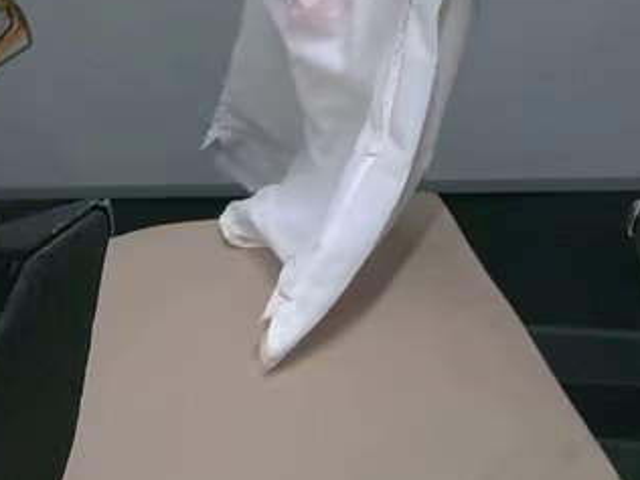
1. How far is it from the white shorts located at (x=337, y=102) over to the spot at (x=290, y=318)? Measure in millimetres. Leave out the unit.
189
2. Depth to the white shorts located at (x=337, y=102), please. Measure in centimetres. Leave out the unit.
59.5
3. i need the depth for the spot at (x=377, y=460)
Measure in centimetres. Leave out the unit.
40.4
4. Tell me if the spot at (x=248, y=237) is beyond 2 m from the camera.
no
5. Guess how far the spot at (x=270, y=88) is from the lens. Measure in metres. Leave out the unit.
0.682
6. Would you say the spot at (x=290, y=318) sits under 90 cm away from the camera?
yes
